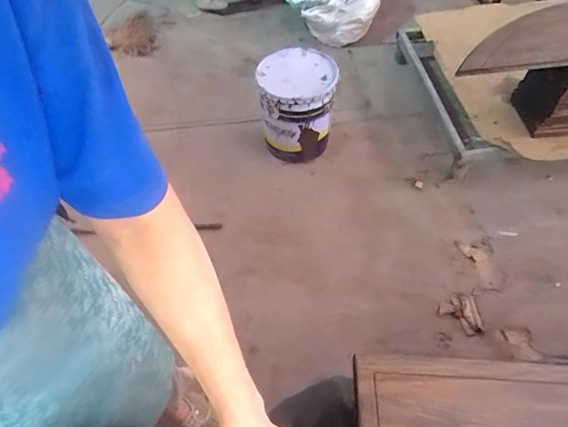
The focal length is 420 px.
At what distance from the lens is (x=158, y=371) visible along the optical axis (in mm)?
807

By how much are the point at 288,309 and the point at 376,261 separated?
33.2cm

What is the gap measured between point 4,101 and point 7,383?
30.8cm

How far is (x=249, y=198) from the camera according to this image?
1616 mm

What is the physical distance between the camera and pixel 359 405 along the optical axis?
531 millimetres

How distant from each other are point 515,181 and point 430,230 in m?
0.374

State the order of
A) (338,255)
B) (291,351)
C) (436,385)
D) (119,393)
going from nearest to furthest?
(436,385), (119,393), (291,351), (338,255)

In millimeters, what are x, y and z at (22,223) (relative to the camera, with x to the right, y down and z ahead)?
(-164, 7, 264)

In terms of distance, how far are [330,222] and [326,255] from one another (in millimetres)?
124

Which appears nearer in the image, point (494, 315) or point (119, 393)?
point (119, 393)

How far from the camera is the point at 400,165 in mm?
1690

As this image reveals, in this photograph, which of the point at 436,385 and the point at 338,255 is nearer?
the point at 436,385

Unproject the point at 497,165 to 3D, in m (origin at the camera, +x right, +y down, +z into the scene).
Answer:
(0.763, -0.170, 1.505)

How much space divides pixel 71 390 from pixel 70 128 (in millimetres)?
394

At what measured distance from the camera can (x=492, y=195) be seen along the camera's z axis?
1515 mm

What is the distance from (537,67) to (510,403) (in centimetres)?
111.6

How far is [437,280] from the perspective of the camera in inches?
53.83

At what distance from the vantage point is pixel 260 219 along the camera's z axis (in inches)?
61.38

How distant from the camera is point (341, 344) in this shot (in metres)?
1.259

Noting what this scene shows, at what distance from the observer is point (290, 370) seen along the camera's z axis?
122.3 centimetres

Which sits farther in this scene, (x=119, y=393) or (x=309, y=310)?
(x=309, y=310)

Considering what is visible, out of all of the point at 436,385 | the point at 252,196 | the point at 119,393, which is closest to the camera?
the point at 436,385

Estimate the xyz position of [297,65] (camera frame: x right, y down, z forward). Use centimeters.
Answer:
(4.7, -50.6, 143.7)
